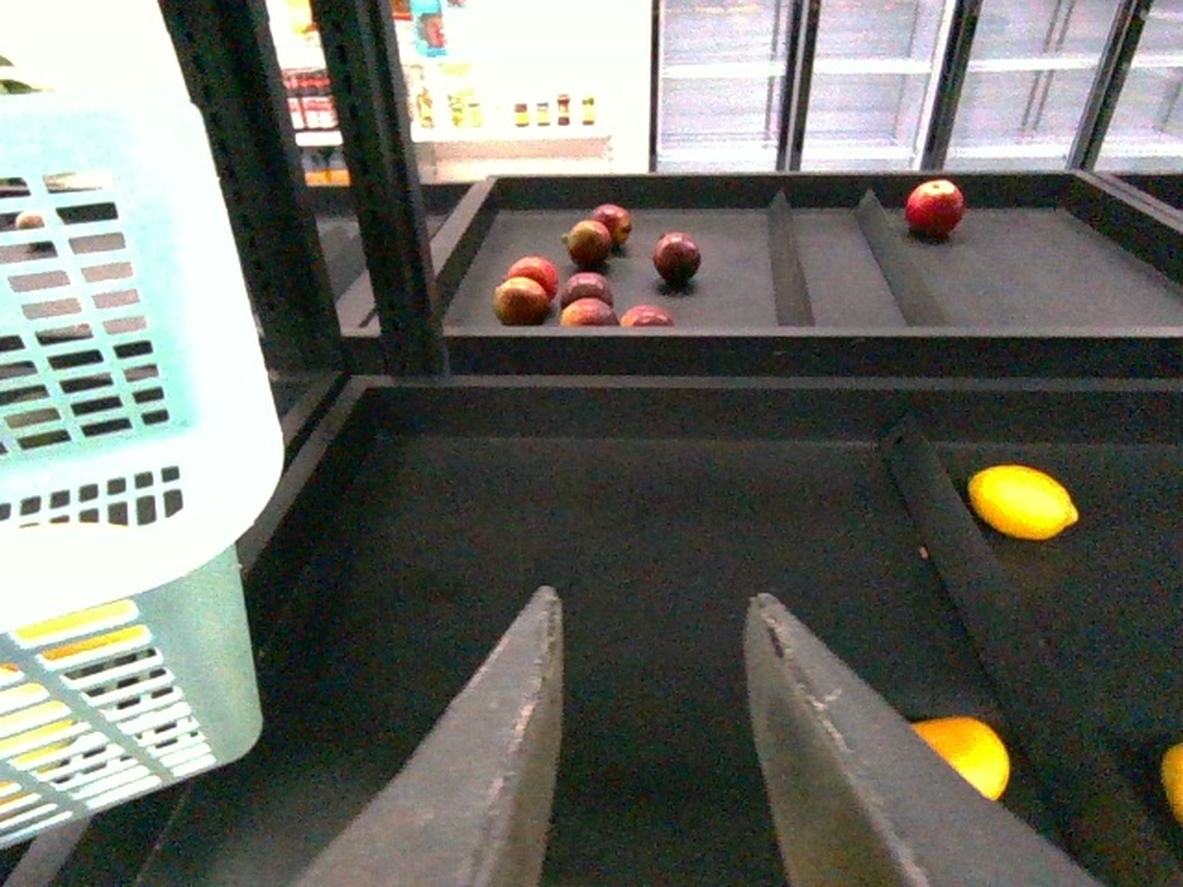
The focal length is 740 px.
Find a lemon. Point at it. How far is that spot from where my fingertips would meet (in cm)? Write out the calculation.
Where the fingertips would meet: pixel (650, 617), depth ~ 10.0 cm
Lemon: pixel (1021, 499), depth ~ 68.3 cm
Forward = object depth - fingertip depth = 68.3 - 10.0 = 58.3 cm
Right of the fingertips ~ 39.3 cm
Down from the fingertips ~ 2.2 cm
Straight-line distance = sqrt(forward**2 + right**2 + down**2) = sqrt(58.3**2 + 39.3**2 + 2.2**2) = 70.3 cm
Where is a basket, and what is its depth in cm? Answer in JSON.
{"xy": [141, 442], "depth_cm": 41.2}
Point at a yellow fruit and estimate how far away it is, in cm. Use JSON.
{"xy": [967, 743], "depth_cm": 48.4}
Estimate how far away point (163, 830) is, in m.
0.07
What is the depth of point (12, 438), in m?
0.38
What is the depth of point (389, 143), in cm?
75.0
